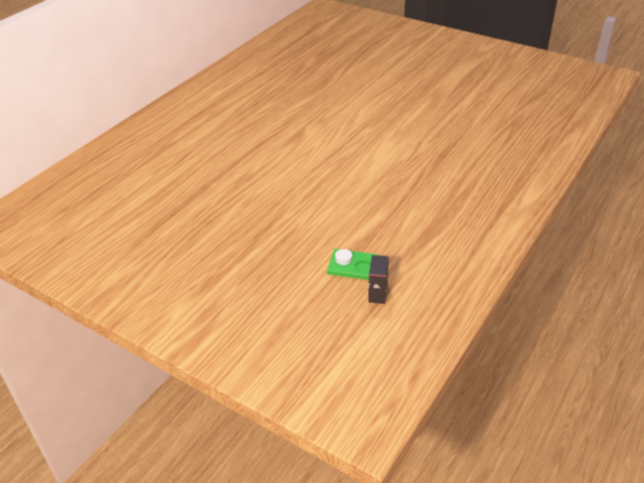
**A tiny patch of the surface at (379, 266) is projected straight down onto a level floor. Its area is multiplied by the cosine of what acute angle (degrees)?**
0

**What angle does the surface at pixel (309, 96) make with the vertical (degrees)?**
90

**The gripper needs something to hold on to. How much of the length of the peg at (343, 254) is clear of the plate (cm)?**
1

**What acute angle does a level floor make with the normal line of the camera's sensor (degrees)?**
41

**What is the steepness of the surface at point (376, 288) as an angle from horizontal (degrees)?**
90

